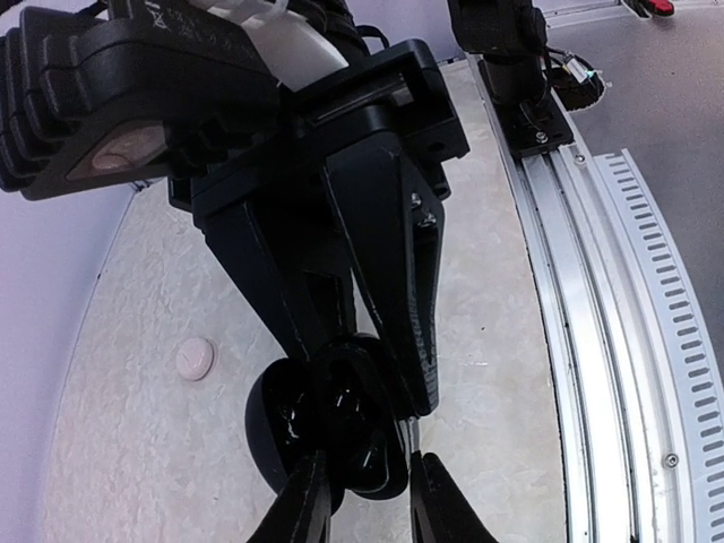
Operator: Which vertical rule-of-thirds line is the small pale round puck at x=195, y=359 nearer to: left or right?
Robot: Left
Operator: If you push the small pale round puck at x=195, y=359 sideways from its left side, as seen from the camera, does it move toward the gripper or away from the gripper?
Robot: Toward the gripper
